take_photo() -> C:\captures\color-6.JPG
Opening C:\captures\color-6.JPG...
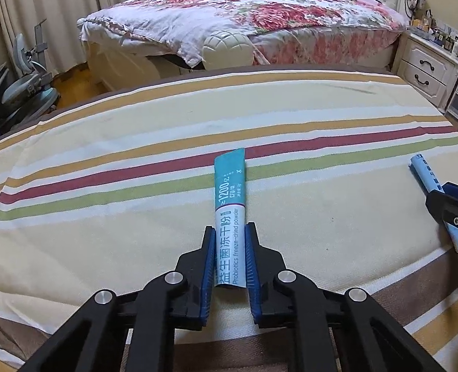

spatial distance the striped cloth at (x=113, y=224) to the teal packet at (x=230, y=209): 0.077 metres
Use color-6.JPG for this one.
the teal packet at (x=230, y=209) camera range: 0.125 metres
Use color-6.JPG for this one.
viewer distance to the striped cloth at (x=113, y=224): 0.135 metres
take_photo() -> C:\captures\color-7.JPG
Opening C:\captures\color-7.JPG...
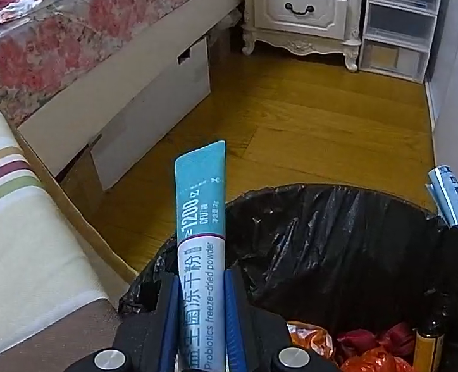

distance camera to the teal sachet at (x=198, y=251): 0.121 metres
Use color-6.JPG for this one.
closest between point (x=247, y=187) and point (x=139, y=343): point (x=139, y=343)
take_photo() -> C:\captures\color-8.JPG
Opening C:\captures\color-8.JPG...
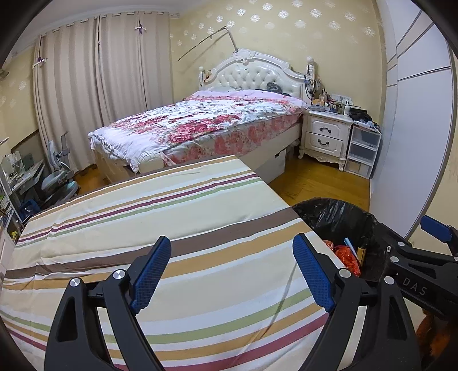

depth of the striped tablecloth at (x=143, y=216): 0.295 metres
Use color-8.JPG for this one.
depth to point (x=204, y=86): 2.573 metres
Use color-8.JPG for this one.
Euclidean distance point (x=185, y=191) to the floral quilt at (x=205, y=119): 0.642 metres
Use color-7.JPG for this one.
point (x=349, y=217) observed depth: 0.297 metres
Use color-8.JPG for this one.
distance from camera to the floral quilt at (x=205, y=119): 0.868 metres
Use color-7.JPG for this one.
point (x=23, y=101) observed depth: 0.652 metres
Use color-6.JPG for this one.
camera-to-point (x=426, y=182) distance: 0.133 metres
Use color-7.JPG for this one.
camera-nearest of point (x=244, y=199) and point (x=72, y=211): point (x=244, y=199)
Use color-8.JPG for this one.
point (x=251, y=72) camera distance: 1.971 metres
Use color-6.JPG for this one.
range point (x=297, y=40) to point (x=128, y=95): 0.451 metres
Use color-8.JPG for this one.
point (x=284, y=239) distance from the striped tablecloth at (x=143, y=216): 0.247 metres
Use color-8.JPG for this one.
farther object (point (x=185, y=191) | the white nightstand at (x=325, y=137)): the white nightstand at (x=325, y=137)
